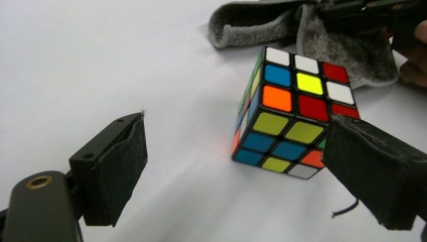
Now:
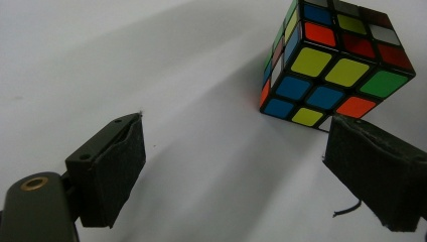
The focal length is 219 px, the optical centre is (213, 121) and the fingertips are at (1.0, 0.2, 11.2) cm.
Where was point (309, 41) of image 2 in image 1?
[266, 107]
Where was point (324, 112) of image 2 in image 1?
[291, 161]
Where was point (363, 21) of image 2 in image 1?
[321, 79]
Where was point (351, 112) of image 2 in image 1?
[314, 163]
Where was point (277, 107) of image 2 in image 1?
[247, 156]
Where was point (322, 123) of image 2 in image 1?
[291, 169]
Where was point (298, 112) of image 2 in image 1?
[267, 160]
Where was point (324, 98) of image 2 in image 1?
[288, 151]
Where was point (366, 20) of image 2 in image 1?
[324, 77]
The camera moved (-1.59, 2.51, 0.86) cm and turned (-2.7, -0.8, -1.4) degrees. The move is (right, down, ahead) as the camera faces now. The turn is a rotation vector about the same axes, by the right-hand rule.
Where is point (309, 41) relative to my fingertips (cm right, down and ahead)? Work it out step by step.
In image 1: (266, 107)
Lens distortion: small
Corrected for the turn = (266, 107) rotated by (2.7, 0.8, 1.4) degrees = (270, 98)
Shift in y = 98 - 41 = 57 px
Pixels from centre = 98 - 121 = -23 px
Depth = (focal length · move down - pixels from centre · move ahead) / shift = (219 · 2.51 - (-23) · 0.86) / 57 = (549.69 - (-19.78)) / 57 = 569.47 / 57 = 10.0 cm
Right of the camera = (x - centre x) · depth / focal length = (309 - 213) · 10.0 / 219 = 4.4 cm
Down from the camera = (y - centre y) · depth / focal length = (41 - 121) · 10.0 / 219 = -3.7 cm
Offset = (right, down, depth) - fingertips = (4.4, -3.7, 10.0) - (1.0, 0.2, 11.2) = (3.4, -3.9, -1.2) cm
If I closed now, would that point be between the fingertips? no
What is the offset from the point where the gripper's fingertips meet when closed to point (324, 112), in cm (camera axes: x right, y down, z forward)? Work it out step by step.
In image 1: (291, 161)
Lens distortion: small
Corrected for the turn = (291, 161) rotated by (2.7, 0.8, 1.4) degrees = (293, 153)
Shift in y = 153 - 112 = 41 px
Pixels from centre = 153 - 121 = 32 px
Depth = (focal length · move down - pixels from centre · move ahead) / shift = (219 · 2.51 - 32 · 0.86) / 41 = (549.69 - 27.52) / 41 = 522.17 / 41 = 12.7 cm
Right of the camera = (x - centre x) · depth / focal length = (324 - 213) · 12.7 / 219 = 6.4 cm
Down from the camera = (y - centre y) · depth / focal length = (112 - 121) · 12.7 / 219 = -0.5 cm
Offset = (right, down, depth) - fingertips = (6.4, -0.5, 12.7) - (1.0, 0.2, 11.2) = (5.4, -0.7, 1.5) cm
If I closed now, would that point be between the fingertips? no
